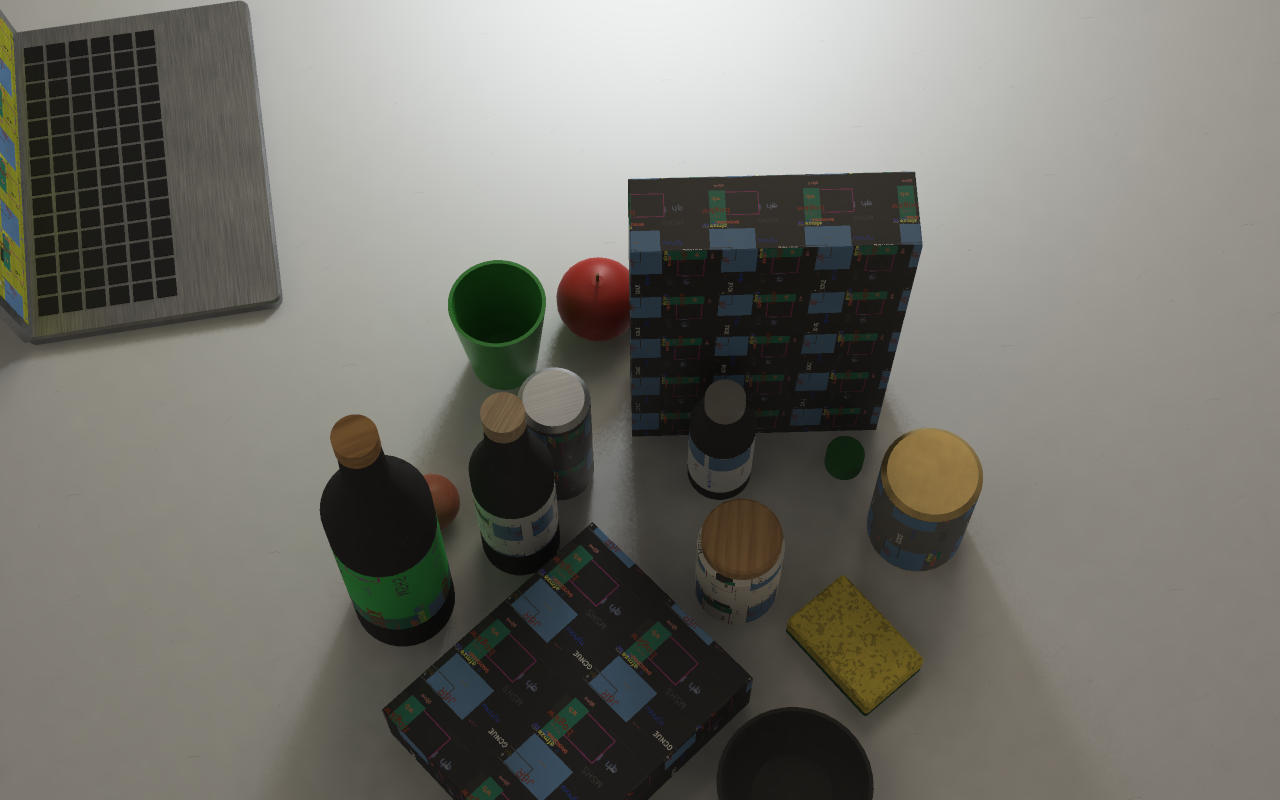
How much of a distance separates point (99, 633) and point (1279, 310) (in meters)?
0.965

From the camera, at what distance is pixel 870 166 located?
1698 millimetres

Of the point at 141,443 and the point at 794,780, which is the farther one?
the point at 141,443

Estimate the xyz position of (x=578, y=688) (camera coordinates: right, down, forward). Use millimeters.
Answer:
(-44, 206, 1441)

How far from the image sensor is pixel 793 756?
1479 mm

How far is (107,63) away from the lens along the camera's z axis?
68.01 inches

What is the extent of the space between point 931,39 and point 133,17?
0.691 metres

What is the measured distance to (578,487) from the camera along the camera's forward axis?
155.3cm

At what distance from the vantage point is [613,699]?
1437mm

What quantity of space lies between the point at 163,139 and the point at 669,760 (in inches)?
27.07

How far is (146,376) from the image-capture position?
1.615 m

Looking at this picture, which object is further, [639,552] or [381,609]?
[639,552]

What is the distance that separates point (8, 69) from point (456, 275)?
1.383 feet

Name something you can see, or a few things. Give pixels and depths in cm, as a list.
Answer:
- bottle [721, 441]: 147.9 cm
- box [769, 295]: 138.5 cm

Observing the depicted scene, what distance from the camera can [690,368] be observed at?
148.4cm

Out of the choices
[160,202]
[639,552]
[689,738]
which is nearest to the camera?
[689,738]

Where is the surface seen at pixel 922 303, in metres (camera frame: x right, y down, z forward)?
(0.229, -0.078, 1.643)

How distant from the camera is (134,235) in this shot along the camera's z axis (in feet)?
5.431
